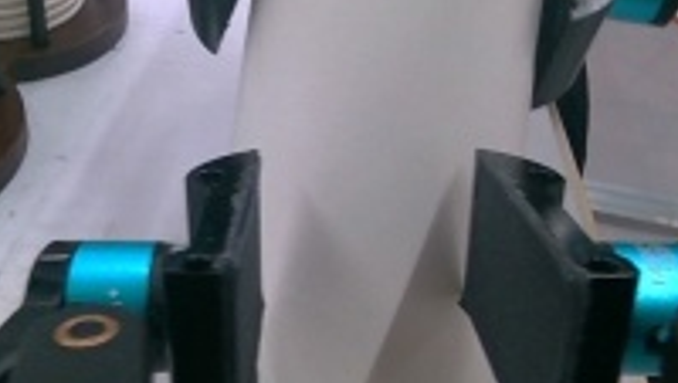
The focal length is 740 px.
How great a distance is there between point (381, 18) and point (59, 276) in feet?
0.236

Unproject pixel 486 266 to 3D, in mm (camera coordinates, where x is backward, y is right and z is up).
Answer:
(-102, 20, -10)

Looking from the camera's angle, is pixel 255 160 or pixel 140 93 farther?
pixel 140 93

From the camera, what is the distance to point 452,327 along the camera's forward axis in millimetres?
117

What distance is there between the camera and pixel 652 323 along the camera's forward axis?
8.3 centimetres

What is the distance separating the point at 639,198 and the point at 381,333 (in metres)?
1.280

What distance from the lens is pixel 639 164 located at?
1365 millimetres

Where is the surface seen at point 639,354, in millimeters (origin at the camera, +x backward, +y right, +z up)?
(-84, 33, -18)

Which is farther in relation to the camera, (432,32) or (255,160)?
(432,32)

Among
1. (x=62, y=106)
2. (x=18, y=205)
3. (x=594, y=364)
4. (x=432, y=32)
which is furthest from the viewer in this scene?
(x=62, y=106)

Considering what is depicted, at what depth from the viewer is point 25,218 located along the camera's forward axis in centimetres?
23.7

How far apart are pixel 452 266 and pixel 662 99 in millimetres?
1583

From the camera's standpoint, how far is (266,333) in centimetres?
11.5

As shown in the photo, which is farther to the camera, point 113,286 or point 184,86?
point 184,86

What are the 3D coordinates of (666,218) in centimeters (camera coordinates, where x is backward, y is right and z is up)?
(-125.7, 54.6, -4.6)

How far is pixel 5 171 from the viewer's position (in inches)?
9.55

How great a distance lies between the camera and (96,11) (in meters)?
0.322

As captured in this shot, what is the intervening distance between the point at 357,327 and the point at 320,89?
0.040m

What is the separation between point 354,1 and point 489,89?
29 millimetres

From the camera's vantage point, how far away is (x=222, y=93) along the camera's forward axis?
1.011 feet

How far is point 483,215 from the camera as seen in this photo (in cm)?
10.4

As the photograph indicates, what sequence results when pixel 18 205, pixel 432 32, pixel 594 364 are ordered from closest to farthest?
pixel 594 364 < pixel 432 32 < pixel 18 205

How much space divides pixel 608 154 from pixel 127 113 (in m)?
1.233
